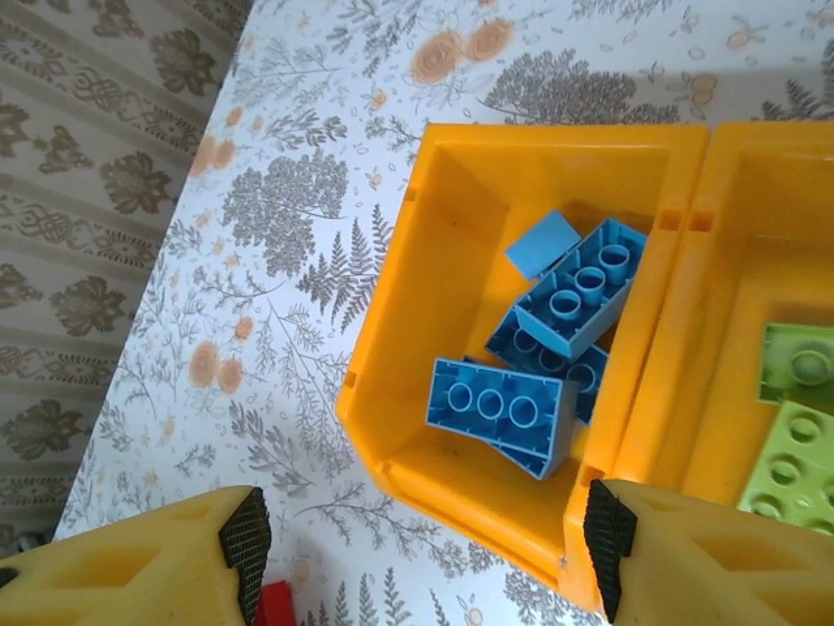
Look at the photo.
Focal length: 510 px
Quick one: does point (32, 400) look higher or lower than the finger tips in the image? Higher.
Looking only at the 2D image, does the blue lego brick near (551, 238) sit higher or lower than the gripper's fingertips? Higher.
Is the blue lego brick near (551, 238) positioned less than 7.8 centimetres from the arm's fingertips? Nope.
